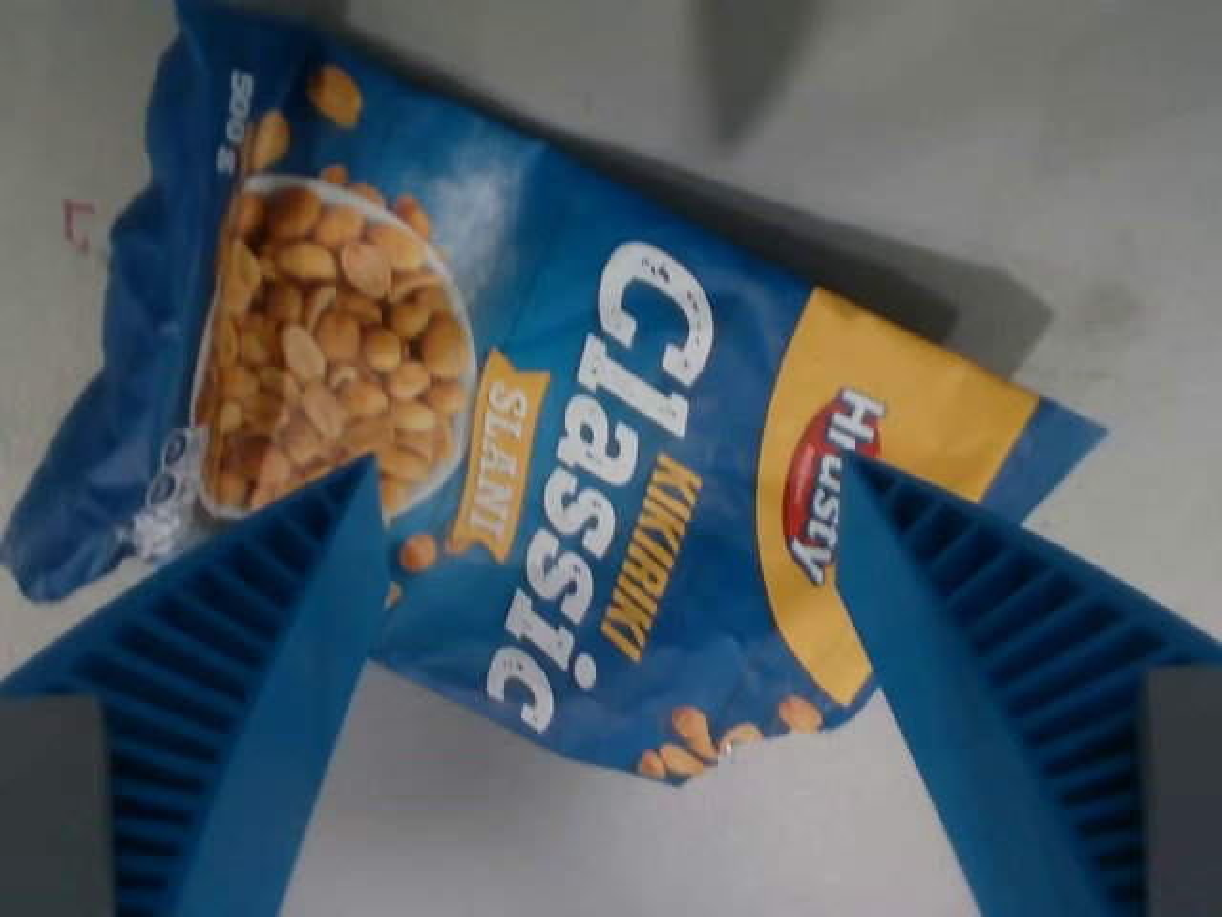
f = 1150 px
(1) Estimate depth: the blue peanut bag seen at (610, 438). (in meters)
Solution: 0.274m
